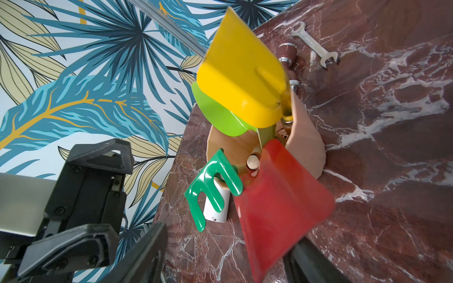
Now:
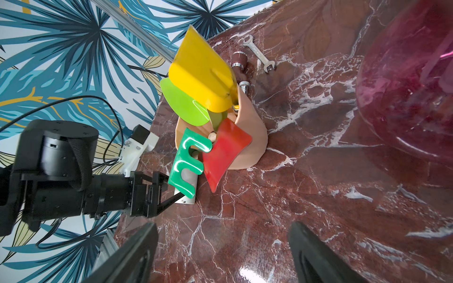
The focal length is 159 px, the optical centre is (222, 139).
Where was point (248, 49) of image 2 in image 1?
[298, 39]
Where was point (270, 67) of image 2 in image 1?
[331, 61]
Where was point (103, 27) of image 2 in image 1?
[145, 31]
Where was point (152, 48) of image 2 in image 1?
[189, 47]
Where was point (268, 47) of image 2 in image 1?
[327, 35]
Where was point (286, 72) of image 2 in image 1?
[354, 65]
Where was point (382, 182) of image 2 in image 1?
out of view
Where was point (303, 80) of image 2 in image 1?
[386, 77]
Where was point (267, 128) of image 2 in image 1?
[324, 142]
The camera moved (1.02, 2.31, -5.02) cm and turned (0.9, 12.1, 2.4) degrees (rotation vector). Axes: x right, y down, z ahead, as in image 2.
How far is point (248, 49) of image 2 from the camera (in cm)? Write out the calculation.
In image 1: (298, 39)
Lens distortion: small, but non-square pixels can throw off triangulation
Estimated depth: about 41.4 cm
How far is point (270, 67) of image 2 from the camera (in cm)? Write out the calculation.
In image 1: (331, 61)
Lens distortion: small, but non-square pixels can throw off triangulation
Estimated depth: about 34.5 cm
